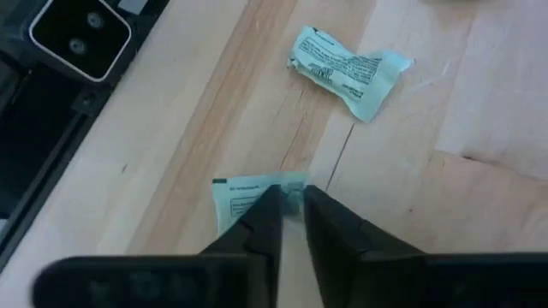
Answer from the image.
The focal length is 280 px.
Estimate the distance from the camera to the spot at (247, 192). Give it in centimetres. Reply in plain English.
I'd say 12.7 cm.
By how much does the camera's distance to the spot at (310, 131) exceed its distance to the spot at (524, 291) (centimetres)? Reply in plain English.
I'd say 9.4 cm.
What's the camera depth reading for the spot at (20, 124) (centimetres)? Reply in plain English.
Looks like 19.3 cm.
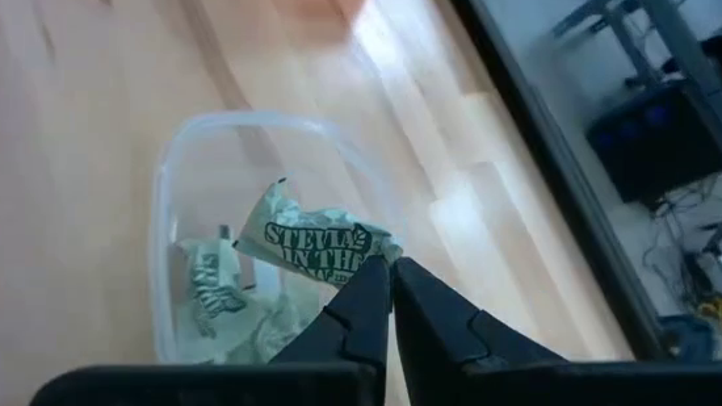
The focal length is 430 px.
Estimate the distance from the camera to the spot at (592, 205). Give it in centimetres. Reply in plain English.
I'd say 33.8 cm.
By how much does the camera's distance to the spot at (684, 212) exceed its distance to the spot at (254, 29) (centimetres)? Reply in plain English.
I'd say 226.8 cm.
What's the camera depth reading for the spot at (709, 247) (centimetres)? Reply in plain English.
Looks like 244.4 cm.
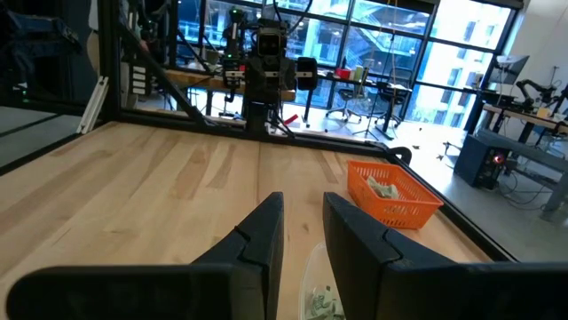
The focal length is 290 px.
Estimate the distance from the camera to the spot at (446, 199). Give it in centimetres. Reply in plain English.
I'd say 55.2 cm.
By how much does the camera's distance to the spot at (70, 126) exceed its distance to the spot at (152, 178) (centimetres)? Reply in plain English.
I'd say 15.8 cm.
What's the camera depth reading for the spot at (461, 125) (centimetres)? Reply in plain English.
Looks like 452.8 cm.
